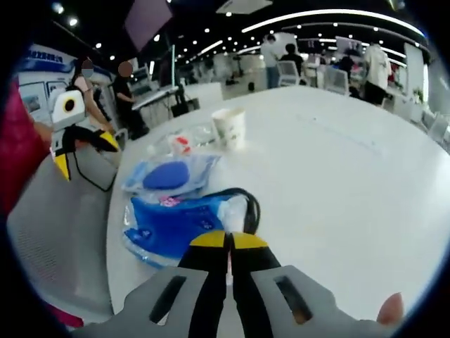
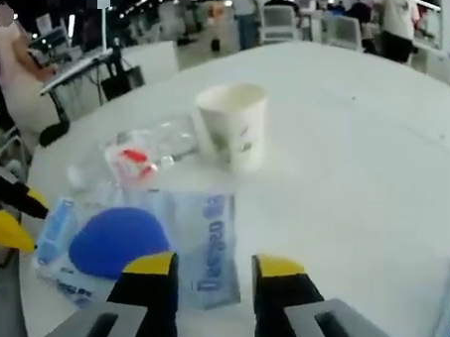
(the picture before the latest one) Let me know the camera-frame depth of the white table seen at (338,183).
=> 19.0 cm
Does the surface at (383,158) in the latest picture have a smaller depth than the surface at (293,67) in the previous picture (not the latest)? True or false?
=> true
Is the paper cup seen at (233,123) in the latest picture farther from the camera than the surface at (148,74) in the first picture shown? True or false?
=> false
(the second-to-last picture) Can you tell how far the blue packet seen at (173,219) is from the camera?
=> 14.2 cm
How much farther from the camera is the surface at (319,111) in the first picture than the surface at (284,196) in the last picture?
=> 25.0 cm
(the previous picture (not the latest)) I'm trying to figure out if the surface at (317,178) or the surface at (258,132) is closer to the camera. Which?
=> the surface at (317,178)
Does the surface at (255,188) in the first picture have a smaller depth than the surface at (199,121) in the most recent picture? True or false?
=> true
